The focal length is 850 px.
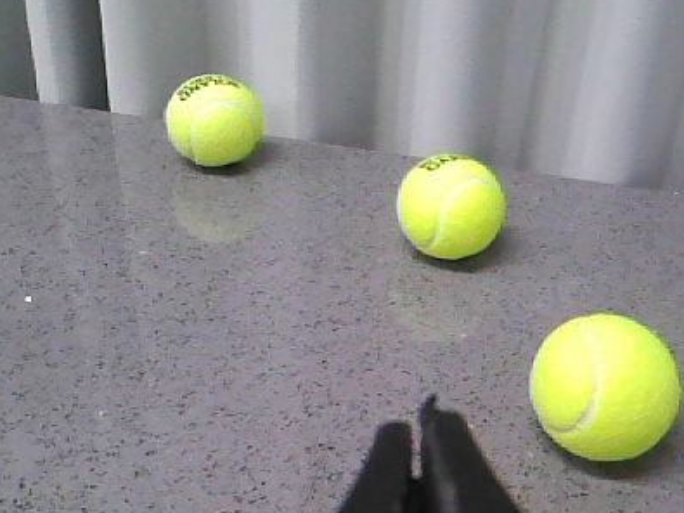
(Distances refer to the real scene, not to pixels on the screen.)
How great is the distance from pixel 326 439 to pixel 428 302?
0.129 m

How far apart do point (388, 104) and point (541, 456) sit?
37.1cm

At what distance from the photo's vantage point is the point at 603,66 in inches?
24.43

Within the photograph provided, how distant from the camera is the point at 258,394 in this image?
0.429 metres

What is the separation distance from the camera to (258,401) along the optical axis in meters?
0.425

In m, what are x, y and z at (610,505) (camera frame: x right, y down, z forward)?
(0.119, 0.110, 0.372)

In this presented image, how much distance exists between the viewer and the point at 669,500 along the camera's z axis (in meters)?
0.375

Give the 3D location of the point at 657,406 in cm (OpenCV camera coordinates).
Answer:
(13.8, 6.6, 36.6)

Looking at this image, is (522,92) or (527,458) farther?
(522,92)

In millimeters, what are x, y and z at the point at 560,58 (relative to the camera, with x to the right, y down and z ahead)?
(166, -151, 639)

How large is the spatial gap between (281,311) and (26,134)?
31.0 cm

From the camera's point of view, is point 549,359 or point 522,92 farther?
point 522,92

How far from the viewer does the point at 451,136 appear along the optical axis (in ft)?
2.202

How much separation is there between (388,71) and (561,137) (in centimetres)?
14.7

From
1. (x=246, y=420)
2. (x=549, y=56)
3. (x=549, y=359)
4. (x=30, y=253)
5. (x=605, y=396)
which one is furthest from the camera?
(x=549, y=56)

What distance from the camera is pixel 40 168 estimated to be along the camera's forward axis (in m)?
0.634

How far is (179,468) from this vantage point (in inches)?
15.21

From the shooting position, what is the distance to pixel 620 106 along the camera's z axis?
629 millimetres

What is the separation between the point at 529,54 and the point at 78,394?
1.349 ft

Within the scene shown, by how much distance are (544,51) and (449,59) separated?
7.4 centimetres

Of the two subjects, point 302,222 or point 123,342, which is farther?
point 302,222

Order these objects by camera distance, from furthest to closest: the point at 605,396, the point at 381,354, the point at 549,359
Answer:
the point at 381,354 > the point at 549,359 > the point at 605,396

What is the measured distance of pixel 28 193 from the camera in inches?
23.64
